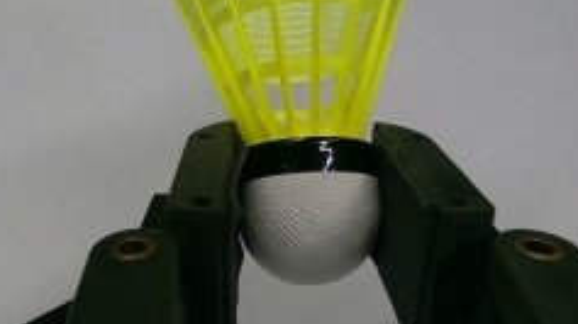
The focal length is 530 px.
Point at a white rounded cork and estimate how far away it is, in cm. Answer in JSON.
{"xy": [310, 227], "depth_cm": 8.0}
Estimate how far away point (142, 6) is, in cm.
25.6
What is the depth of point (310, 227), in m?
0.080
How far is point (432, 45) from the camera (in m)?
0.267
